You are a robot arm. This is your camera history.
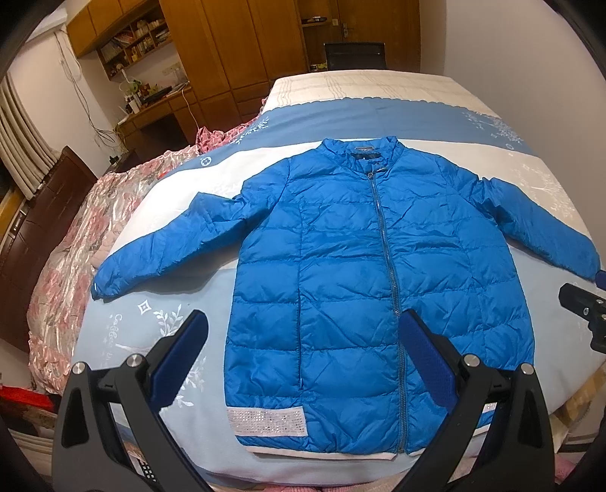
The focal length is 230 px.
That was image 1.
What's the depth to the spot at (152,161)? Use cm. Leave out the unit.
135.9
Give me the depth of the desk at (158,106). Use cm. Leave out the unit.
166.8
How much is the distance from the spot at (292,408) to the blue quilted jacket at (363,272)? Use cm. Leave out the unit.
19.2
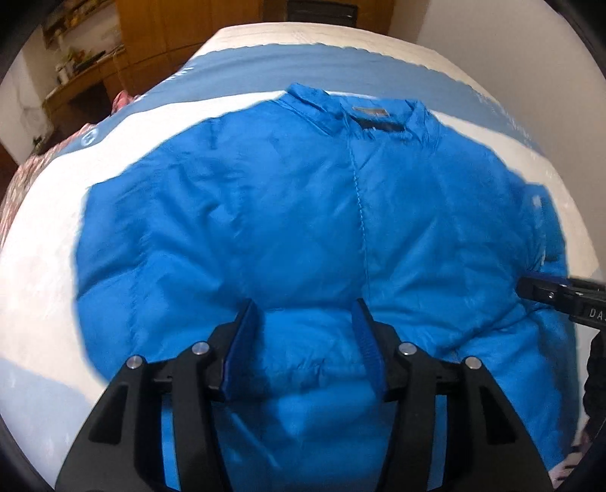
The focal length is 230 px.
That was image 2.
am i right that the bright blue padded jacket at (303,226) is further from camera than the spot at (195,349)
Yep.
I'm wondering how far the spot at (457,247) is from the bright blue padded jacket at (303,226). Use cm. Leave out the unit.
10.8
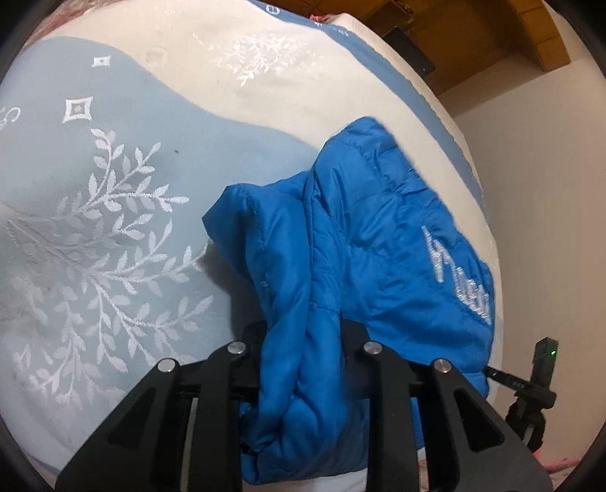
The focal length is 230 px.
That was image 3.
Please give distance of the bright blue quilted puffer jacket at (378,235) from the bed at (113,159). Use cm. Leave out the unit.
17.7
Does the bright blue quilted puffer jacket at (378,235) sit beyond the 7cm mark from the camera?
Yep.
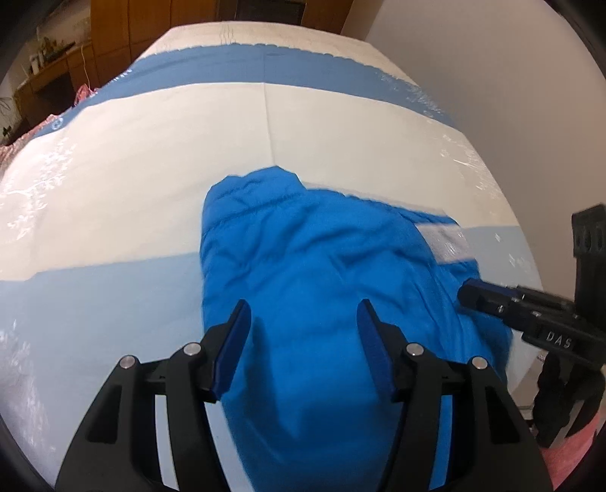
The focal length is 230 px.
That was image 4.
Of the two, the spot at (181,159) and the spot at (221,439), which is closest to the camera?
spot at (221,439)
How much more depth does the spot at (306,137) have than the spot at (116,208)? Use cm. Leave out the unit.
11.0
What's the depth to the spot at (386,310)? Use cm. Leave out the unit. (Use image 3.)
12.8
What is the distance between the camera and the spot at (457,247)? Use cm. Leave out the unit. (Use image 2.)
13.7
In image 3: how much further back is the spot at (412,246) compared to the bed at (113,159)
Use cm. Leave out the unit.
5.2
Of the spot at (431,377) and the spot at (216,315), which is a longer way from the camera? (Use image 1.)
spot at (216,315)
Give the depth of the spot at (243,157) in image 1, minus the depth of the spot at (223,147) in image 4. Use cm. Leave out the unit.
27.7
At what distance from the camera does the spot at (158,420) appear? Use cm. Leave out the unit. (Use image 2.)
5.1
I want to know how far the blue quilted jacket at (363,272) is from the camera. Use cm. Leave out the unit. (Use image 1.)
29.6
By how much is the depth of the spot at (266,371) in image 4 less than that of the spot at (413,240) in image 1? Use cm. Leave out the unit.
19.7
